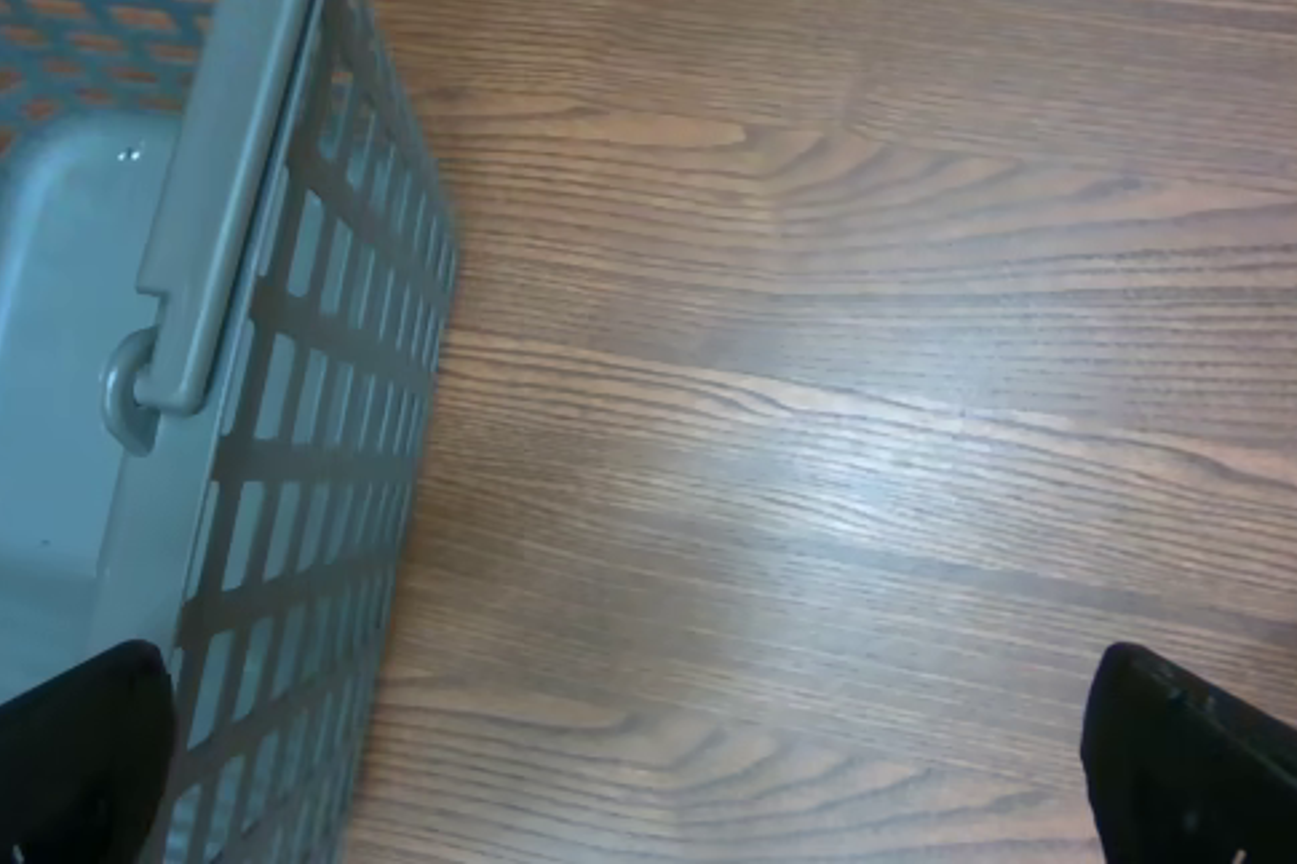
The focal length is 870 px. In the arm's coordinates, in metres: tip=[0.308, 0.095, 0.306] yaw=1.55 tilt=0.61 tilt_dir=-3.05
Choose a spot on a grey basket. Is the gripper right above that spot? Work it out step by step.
Grey basket: at (102, 298)
Going straight down, the gripper lands at: (660, 560)
Gap right in the picture ≈ -0.285 m
Gap up in the picture ≈ 0.125 m
Picture right, in the arm's axes = (cos(yaw), sin(yaw)) = (cos(1.55), sin(1.55)) = (0.021, 1.000)
Picture up, in the arm's axes = (-sin(yaw), cos(yaw)) = (-1.000, 0.021)
Move = gap right × picture right + gap up × picture up = -0.285 × (0.021, 1.000) + 0.125 × (-1.000, 0.021) = (-0.131, -0.282) m
Target = tip + move = (0.308, 0.095) + (-0.131, -0.282) = (0.177, -0.187) m
Distance to move = √((-0.131)² + (-0.282)²) = 0.311 m
Lined up (within 0.02 m)? 0.311 ≥ 0.02, so no
